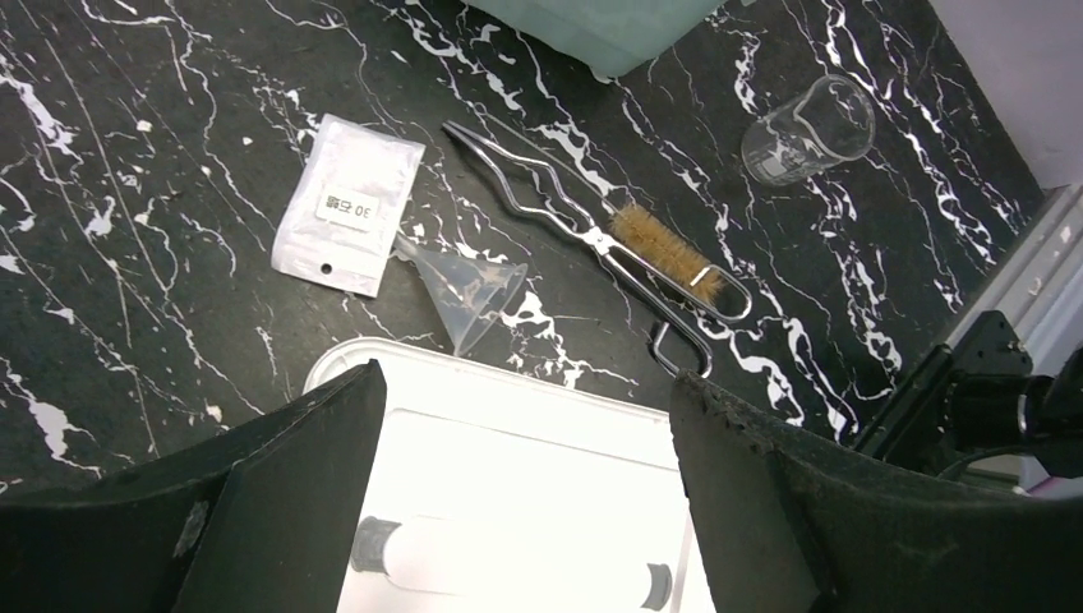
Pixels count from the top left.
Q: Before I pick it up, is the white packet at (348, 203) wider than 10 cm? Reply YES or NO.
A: NO
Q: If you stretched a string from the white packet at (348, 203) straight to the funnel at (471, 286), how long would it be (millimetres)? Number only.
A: 84
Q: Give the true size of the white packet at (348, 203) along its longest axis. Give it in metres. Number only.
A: 0.093
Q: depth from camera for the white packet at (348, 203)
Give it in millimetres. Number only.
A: 302
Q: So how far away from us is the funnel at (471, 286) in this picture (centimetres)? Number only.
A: 33.3
